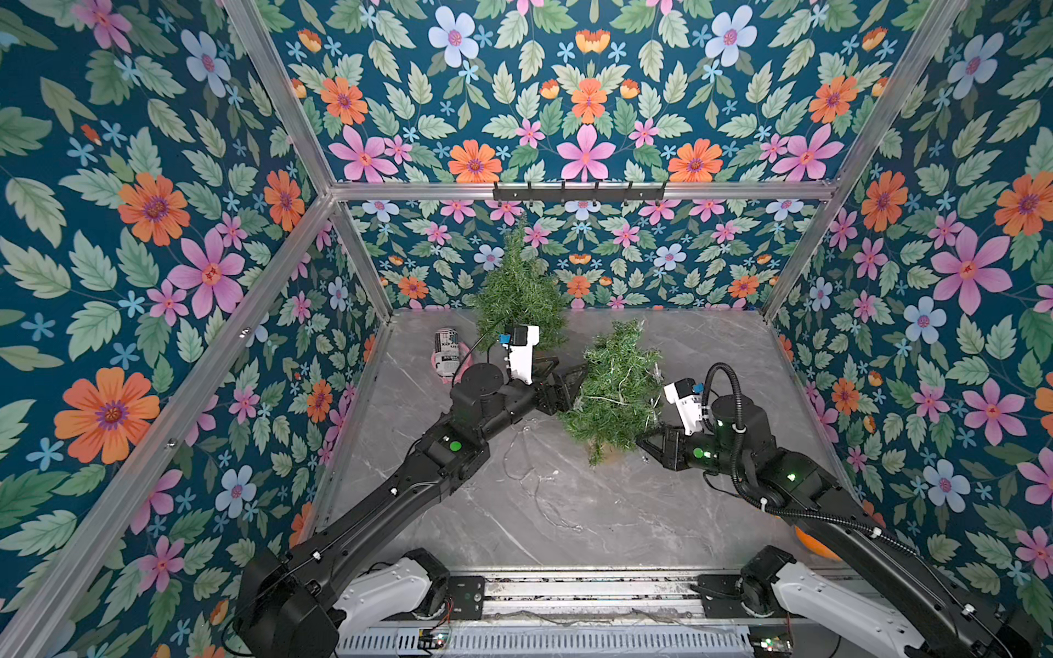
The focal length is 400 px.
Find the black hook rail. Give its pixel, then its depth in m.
(596, 193), 0.933 m
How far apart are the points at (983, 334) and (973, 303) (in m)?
0.05
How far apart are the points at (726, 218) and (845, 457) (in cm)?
65.1
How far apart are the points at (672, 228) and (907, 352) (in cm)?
56.7
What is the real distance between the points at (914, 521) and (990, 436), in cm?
23.9
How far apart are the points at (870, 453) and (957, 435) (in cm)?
21.0
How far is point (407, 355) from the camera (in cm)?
113.7
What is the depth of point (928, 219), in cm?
73.9
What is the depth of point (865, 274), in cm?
89.0
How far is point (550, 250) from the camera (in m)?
1.10
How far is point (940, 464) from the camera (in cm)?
73.1
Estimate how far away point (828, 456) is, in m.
0.99
